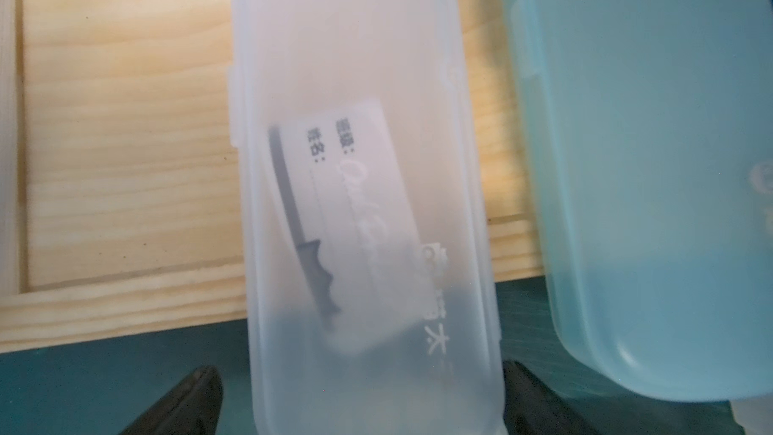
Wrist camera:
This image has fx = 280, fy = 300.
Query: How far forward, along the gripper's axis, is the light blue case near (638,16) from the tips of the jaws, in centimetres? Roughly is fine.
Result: About 4 centimetres
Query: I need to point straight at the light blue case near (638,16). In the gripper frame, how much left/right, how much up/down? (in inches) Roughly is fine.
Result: 3 inches to the right and 4 inches up
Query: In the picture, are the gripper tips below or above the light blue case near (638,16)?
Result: Below
